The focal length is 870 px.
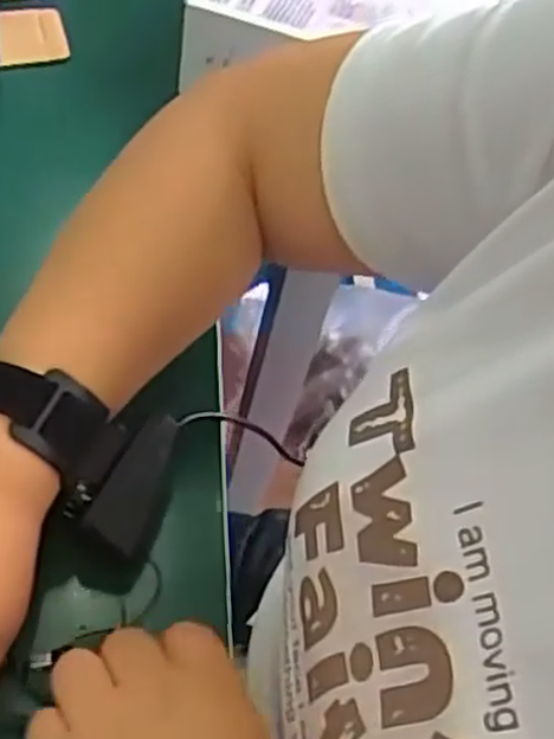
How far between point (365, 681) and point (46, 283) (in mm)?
217

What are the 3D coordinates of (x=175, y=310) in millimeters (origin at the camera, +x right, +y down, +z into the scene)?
(-47, -25, 394)

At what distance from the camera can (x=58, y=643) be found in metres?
0.344

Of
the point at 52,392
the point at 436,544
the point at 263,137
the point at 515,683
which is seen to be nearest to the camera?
the point at 515,683

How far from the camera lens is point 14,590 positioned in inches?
12.37

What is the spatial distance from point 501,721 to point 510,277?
5.05 inches

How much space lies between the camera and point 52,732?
277mm

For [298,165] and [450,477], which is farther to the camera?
[298,165]

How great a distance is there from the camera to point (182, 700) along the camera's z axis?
27.6cm

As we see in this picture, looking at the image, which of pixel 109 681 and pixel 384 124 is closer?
pixel 109 681

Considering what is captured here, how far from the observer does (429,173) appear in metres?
0.349

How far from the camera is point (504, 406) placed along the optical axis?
0.265 m

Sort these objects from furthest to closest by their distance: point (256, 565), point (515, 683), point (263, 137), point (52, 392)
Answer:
point (256, 565), point (263, 137), point (52, 392), point (515, 683)

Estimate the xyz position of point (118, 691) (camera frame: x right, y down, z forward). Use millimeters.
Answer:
(-54, 111, 281)

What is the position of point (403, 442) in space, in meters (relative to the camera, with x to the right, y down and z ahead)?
(0.038, 0.024, 0.281)

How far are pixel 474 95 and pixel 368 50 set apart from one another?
0.194ft

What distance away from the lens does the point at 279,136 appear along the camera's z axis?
0.381 meters

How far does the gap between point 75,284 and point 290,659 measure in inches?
7.30

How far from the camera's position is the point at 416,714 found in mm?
243

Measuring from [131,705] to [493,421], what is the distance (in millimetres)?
145

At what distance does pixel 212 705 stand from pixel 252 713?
1.4 centimetres

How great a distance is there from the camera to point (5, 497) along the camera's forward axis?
32.2cm

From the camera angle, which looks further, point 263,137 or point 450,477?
point 263,137
